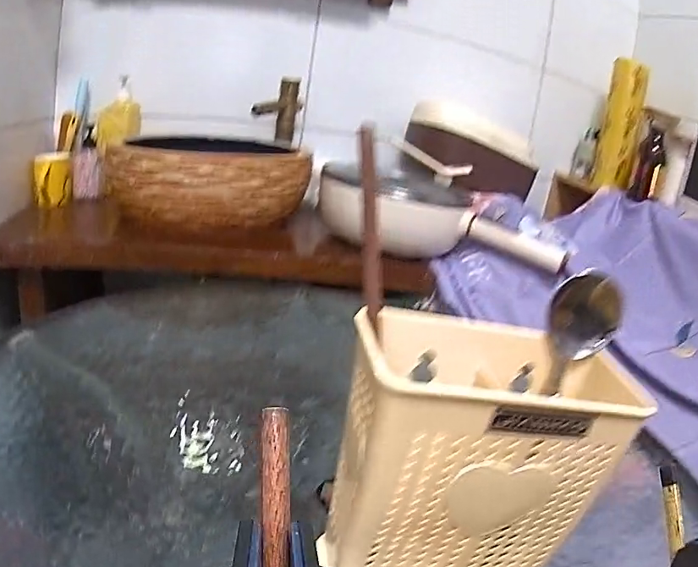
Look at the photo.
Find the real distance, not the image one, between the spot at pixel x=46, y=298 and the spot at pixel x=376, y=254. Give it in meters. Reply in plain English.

Best guess: 0.761m.

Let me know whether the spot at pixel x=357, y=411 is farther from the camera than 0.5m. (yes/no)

No.

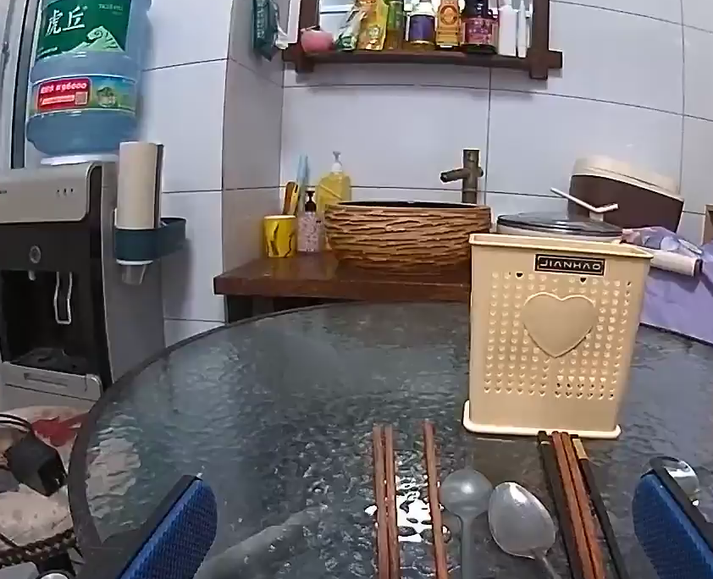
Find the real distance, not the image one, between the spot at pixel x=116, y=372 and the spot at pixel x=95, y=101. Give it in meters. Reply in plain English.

Best guess: 0.557m.

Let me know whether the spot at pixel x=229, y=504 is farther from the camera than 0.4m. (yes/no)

No.

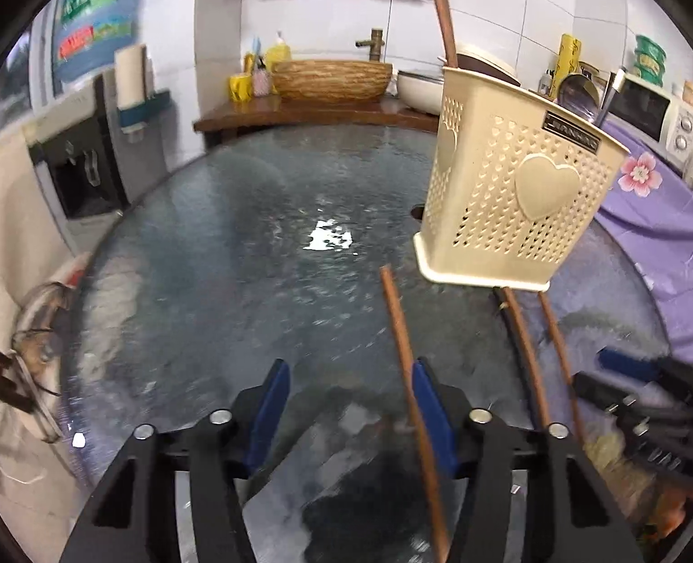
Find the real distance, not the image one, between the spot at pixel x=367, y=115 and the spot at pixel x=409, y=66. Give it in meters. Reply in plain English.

Best guess: 0.536m.

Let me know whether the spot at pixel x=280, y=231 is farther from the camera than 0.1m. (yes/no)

Yes.

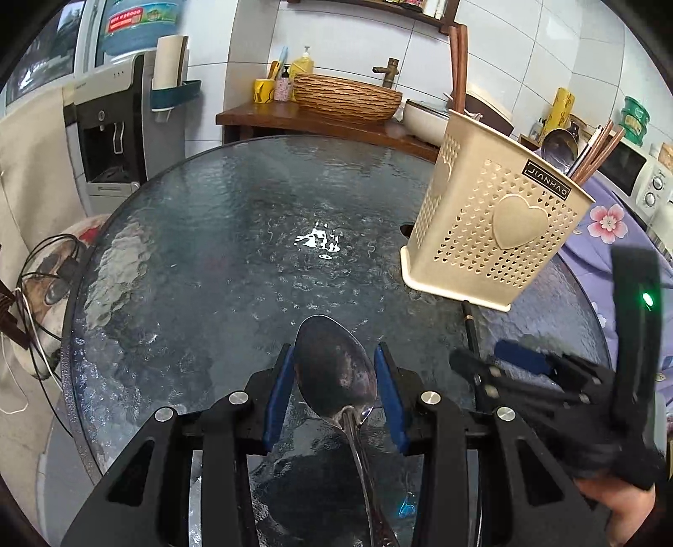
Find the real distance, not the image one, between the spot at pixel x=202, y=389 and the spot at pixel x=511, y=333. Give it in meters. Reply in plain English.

Best guess: 0.280m.

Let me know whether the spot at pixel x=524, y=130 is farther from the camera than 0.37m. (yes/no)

Yes.

